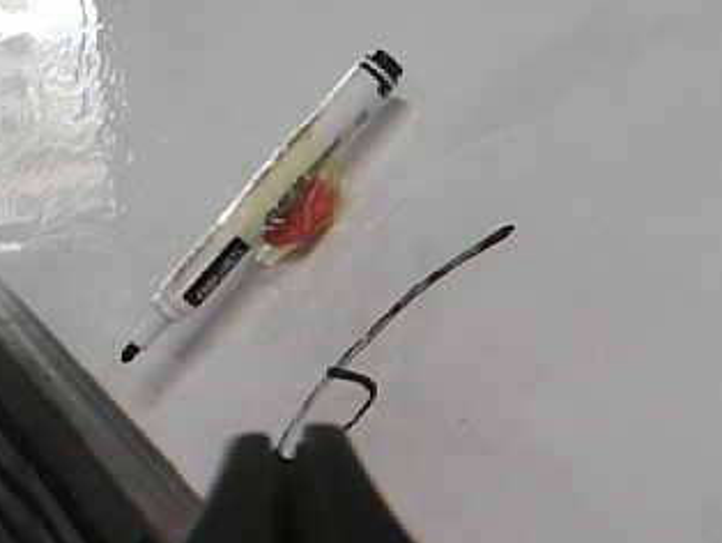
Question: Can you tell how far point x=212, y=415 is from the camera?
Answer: 14.9 in

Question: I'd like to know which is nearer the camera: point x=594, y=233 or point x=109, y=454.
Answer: point x=594, y=233

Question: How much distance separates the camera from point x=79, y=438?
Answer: 15.9 in

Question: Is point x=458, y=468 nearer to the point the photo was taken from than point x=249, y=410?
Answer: yep

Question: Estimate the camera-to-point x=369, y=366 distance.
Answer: 13.8 in

